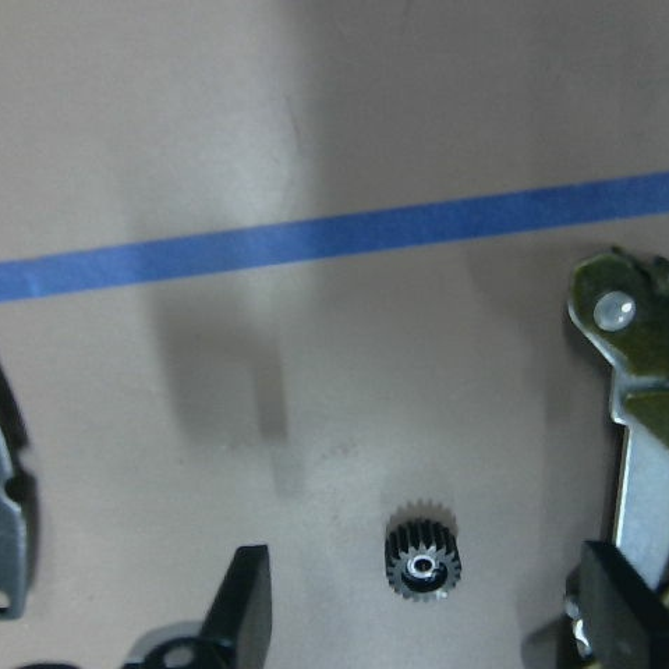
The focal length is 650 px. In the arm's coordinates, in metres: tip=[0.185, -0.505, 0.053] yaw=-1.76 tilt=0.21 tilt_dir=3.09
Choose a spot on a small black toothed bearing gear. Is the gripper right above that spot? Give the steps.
Small black toothed bearing gear: pixel (423, 567)
Spot straight below the gripper: (413, 505)
Error right in the image ≈ 0.002 m
Error up in the image ≈ -0.017 m
Image right, in the arm's axes = (cos(yaw), sin(yaw)) = (cos(-1.76), sin(-1.76)) = (-0.188, -0.982)
Image up, in the arm's axes = (-sin(yaw), cos(yaw)) = (0.982, -0.188)
Move = error right · image right + error up · image up = 0.002 · (-0.188, -0.982) + (-0.017) · (0.982, -0.188) = (-0.017, 0.001) m
Goal = tip + move = (0.185, -0.505) + (-0.017, 0.001) = (0.168, -0.504) m
Length of the move = √((-0.017)² + 0.001²) = 0.017 m
Lined up (within 0.02 m)? 0.017 < 0.02, so yes
